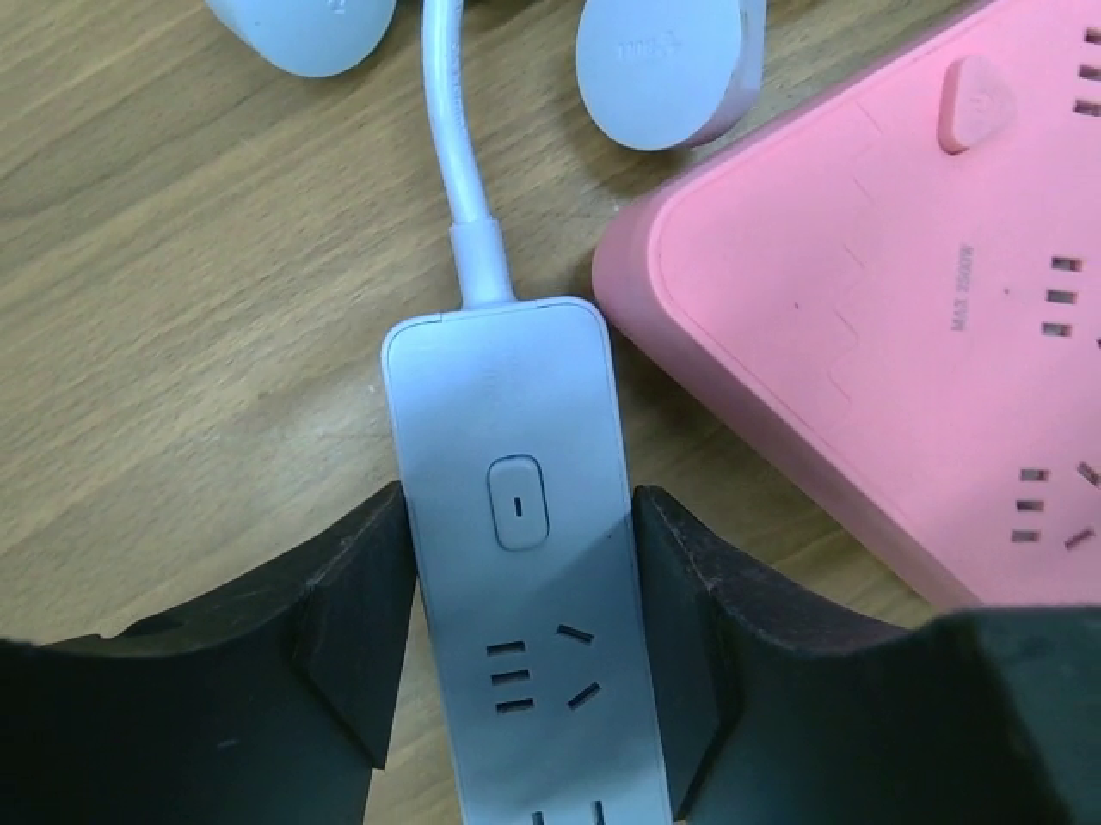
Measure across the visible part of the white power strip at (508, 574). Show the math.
Physical size ≈ 4.2 cm
Endpoints: (422, 587), (633, 557)
Size in pixels = √((633 − 422)² + (587 − 557)²) = 213 px
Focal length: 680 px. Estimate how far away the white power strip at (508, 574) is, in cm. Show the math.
Distance from the camera = focal length × physical size ÷ size in pixels = 680 × 4.2 ÷ 213 = 13.4 cm
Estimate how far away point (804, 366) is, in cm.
11.8
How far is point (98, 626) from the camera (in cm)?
16.5
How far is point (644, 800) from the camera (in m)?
0.136
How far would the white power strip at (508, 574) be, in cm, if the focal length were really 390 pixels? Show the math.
Distance from the camera = focal length × physical size ÷ size in pixels = 390 × 4.2 ÷ 213 = 7.7 cm
